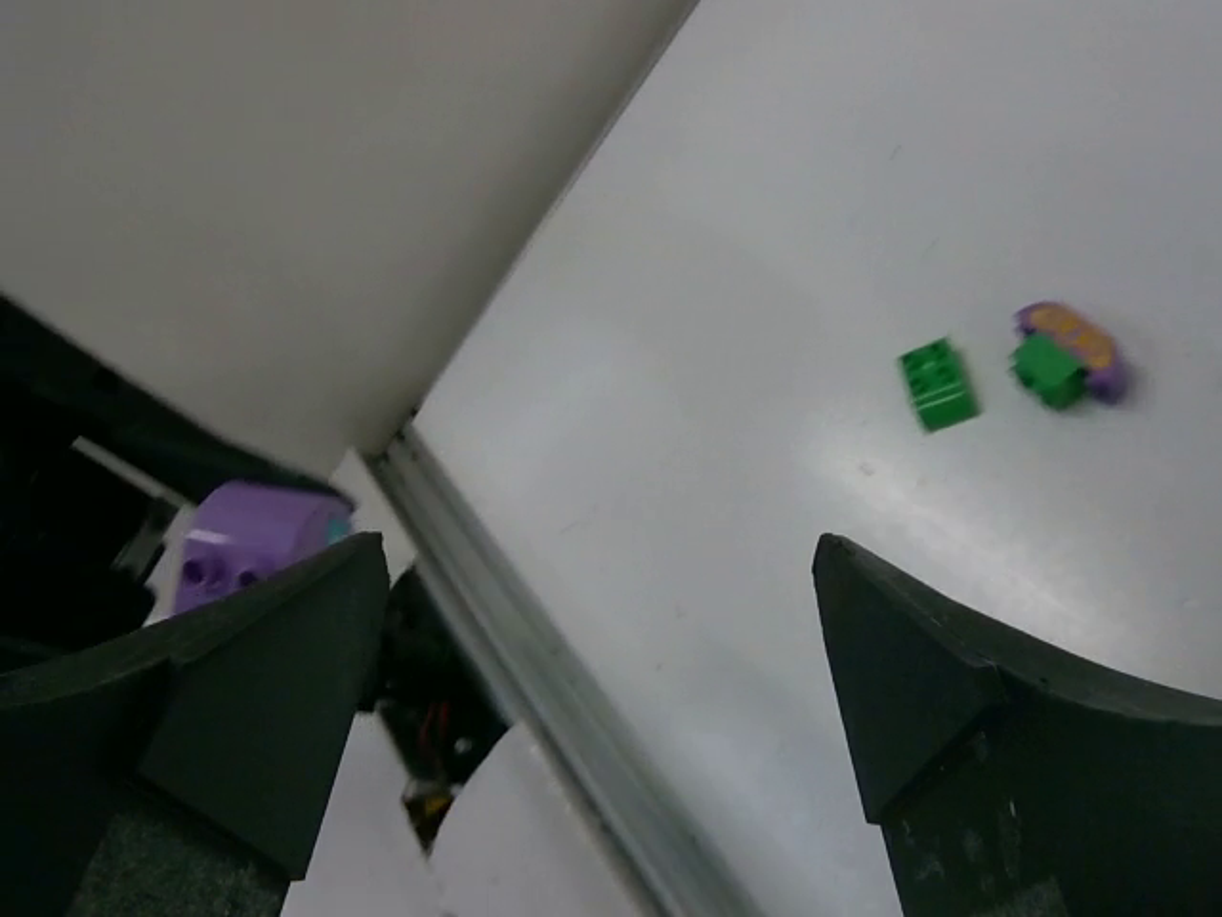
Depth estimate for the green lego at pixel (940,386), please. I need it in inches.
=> 17.2 in
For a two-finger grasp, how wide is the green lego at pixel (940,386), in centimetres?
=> 3.2 cm
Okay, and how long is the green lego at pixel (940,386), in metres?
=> 0.049 m
